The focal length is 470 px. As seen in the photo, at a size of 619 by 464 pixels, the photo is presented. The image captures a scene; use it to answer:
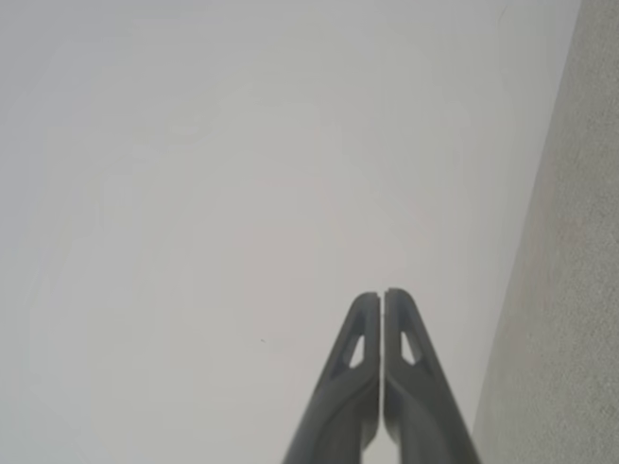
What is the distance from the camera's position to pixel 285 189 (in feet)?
1.821

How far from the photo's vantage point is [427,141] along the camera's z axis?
0.515 metres

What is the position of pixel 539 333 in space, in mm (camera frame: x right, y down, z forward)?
(177, 78, 339)

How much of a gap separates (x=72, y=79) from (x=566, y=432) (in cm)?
54.7

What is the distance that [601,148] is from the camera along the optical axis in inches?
9.88

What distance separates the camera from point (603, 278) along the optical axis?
0.788 feet

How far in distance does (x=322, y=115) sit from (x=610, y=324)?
14.28 inches

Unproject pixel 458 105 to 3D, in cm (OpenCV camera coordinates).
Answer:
(16.5, -13.9, 49.3)

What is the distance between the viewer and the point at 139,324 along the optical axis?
65.5cm

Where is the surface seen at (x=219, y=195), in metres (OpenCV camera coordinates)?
(-0.102, -0.043, 0.566)

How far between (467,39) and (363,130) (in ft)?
0.478

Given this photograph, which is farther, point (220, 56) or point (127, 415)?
point (127, 415)

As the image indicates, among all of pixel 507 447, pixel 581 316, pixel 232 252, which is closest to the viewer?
pixel 581 316

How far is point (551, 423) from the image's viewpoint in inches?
11.96

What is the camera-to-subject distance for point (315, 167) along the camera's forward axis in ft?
1.773

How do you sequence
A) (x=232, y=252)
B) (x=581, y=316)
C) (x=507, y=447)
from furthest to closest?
(x=232, y=252), (x=507, y=447), (x=581, y=316)

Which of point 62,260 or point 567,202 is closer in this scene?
point 567,202

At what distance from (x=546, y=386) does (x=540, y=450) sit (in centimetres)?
5.1

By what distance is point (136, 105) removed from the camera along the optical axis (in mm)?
519

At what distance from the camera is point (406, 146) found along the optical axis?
519 millimetres

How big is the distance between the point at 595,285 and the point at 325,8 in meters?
0.365

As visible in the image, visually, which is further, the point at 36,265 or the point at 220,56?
the point at 36,265

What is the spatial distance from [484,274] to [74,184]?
512mm
